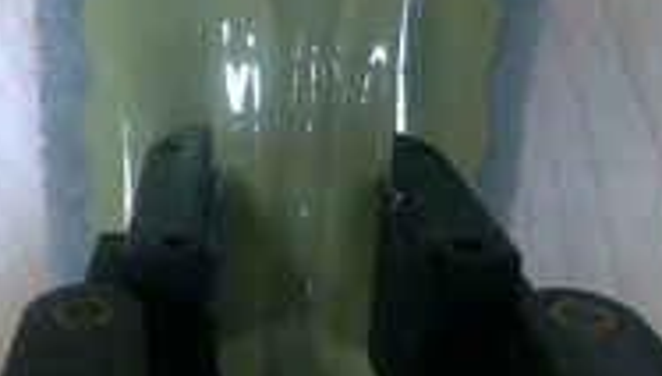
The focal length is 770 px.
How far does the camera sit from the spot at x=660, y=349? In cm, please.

The spot at x=660, y=349 sits about 7.2 cm away.

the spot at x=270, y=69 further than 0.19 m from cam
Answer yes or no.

No.

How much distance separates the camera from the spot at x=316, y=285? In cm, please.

Estimated at 9.4 cm.

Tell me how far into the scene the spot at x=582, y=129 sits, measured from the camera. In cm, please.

It's about 17.4 cm away.

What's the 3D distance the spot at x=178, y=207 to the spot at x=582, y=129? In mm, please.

Looks like 116 mm.

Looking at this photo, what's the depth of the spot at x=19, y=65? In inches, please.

Around 5.8 in.

